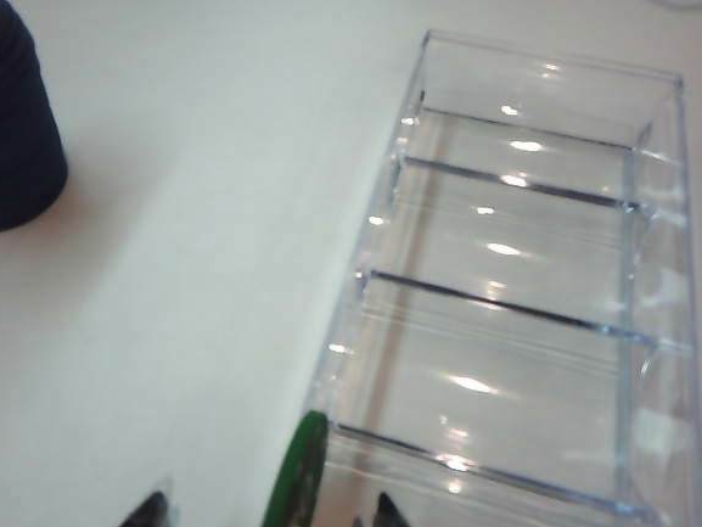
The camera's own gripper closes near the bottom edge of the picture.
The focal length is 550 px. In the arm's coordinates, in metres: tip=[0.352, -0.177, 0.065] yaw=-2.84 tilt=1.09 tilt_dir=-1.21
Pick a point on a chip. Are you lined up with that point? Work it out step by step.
Chip: at (292, 492)
Going straight down, the gripper lands at: (269, 514)
Offset right in the image ≈ 0.005 m
Offset up in the image ≈ 0.002 m
Image right, in the arm's axes = (cos(yaw), sin(yaw)) = (cos(-2.84), sin(-2.84)) = (-0.955, -0.297)
Image up, in the arm's axes = (-sin(yaw), cos(yaw)) = (0.297, -0.955)
Move = offset right × image right + offset up × image up = 0.005 × (-0.955, -0.297) + 0.002 × (0.297, -0.955) = (-0.004, -0.003) m
Target = tip + move = (0.352, -0.177) + (-0.004, -0.003) = (0.348, -0.180) m
Length of the move = √((-0.004)² + (-0.003)²) = 0.005 m
Lined up (within 0.02 m)? 0.005 < 0.02, so yes
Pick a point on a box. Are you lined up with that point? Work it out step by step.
Box: at (507, 341)
Going straight down, the gripper lands at: (269, 514)
Offset right in the image ≈ 0.053 m
Offset up in the image ≈ 0.049 m
Image right, in the arm's axes = (cos(yaw), sin(yaw)) = (cos(-2.84), sin(-2.84)) = (-0.955, -0.297)
Image up, in the arm's axes = (-sin(yaw), cos(yaw)) = (0.297, -0.955)
Move = offset right × image right + offset up × image up = 0.053 × (-0.955, -0.297) + 0.049 × (0.297, -0.955) = (-0.036, -0.063) m
Target = tip + move = (0.352, -0.177) + (-0.036, -0.063) = (0.316, -0.240) m
Length of the move = √((-0.036)² + (-0.063)²) = 0.073 m
Lined up (within 0.02 m)? 0.073 ≥ 0.02, so no
